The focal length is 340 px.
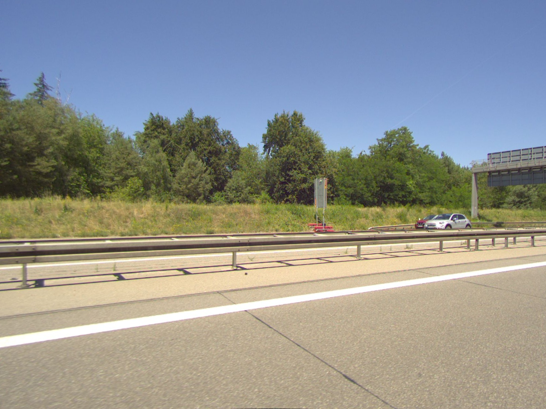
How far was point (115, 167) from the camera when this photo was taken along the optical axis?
4394 cm

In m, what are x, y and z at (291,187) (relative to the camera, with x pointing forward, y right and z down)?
(49.21, 2.74, -2.33)

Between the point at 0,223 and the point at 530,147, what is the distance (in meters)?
53.7

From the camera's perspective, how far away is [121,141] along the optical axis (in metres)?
44.7

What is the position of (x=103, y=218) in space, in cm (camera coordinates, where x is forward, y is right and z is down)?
(2457, -1239, 96)

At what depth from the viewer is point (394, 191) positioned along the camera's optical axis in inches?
1987

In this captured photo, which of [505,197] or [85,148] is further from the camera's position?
[505,197]

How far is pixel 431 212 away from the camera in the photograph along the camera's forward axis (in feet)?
144

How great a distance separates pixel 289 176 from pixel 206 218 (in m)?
23.5

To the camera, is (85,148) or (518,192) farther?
(518,192)

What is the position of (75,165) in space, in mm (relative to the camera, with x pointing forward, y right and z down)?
(43095, -25189, -4745)

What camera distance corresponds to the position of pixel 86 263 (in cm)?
797

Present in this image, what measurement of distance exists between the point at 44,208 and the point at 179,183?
26.0 m

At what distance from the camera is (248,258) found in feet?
29.1

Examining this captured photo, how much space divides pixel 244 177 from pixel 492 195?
5963cm

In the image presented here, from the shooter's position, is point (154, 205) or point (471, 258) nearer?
point (471, 258)

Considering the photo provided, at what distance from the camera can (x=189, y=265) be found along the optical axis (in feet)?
25.1

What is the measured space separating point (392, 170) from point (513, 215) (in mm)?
24151

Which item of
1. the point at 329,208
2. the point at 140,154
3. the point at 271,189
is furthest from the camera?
the point at 271,189

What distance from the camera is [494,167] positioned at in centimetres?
4658

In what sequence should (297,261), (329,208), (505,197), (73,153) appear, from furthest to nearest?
(505,197)
(73,153)
(329,208)
(297,261)

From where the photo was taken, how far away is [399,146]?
54.0m

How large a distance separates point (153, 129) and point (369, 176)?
39083 millimetres
